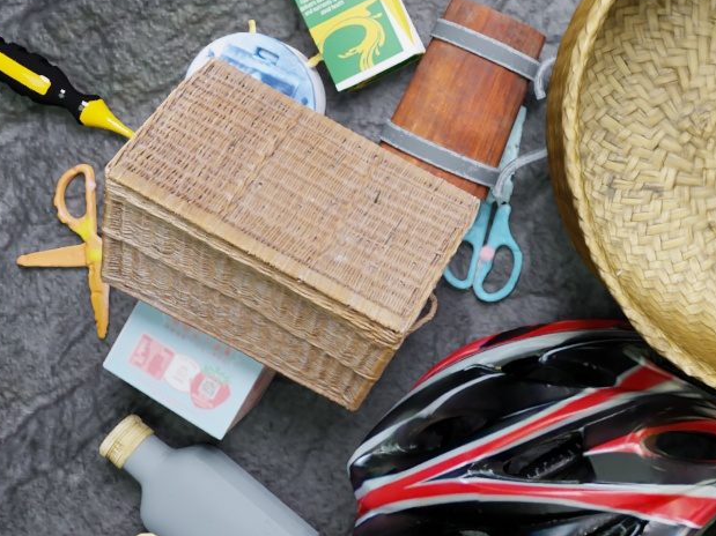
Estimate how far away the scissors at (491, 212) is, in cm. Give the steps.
Edges: (525, 108), (445, 281)
True span across the line of sight ≈ 13.0 cm
Span in pixels = sqrt((525 - 445)^2 + (281 - 108)^2) = 191 px
Focal length ≈ 1060 px
Depth = focal length * true span / span in pixels = 1060 * 13.0 / 191 = 72.1 cm
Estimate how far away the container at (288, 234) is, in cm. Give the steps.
Edges: (115, 155), (429, 320)
True span across the line of sight ≈ 21.3 cm
Span in pixels = sqrt((429 - 115)^2 + (320 - 155)^2) = 355 px
Depth = focal length * true span / span in pixels = 1060 * 21.3 / 355 = 63.6 cm
